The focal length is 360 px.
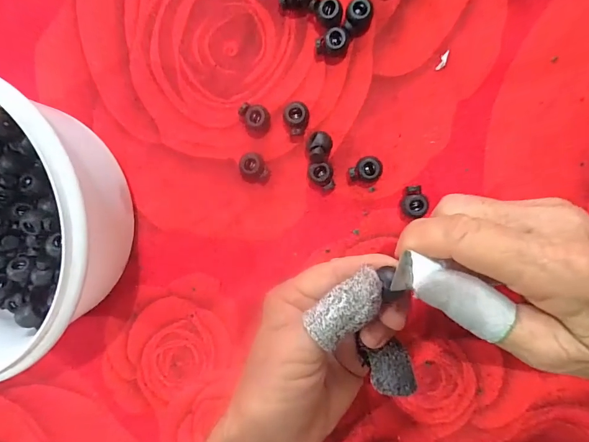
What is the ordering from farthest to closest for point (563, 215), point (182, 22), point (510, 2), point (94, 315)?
point (94, 315), point (182, 22), point (510, 2), point (563, 215)

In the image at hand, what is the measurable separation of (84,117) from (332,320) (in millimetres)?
203

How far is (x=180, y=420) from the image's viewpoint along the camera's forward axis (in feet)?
0.81

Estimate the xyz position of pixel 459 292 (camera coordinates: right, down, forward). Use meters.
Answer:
(0.071, 0.031, 0.157)

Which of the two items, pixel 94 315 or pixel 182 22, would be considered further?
pixel 94 315

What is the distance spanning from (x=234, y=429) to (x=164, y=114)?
0.624ft

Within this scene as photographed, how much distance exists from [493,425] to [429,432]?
0.121 feet

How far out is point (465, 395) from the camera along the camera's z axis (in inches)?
8.81

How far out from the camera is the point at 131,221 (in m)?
0.23

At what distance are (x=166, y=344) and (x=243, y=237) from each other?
0.10 metres

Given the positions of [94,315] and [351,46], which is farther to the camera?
[94,315]

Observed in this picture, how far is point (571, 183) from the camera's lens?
203 mm

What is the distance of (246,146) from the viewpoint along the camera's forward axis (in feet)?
0.74

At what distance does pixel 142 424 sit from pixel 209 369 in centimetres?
6.7

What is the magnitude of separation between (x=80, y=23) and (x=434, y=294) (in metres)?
0.26

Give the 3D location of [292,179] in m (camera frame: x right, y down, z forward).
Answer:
(-0.002, -0.026, 0.226)

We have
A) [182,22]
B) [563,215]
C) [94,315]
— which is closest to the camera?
[563,215]

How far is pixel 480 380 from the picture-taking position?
22.1 cm

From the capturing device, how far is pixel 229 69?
0.726ft

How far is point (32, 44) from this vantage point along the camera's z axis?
0.23m

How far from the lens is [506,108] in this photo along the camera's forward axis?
203mm

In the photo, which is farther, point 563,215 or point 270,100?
point 270,100

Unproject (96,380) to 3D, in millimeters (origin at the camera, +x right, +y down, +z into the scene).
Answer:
(-142, 115, 255)
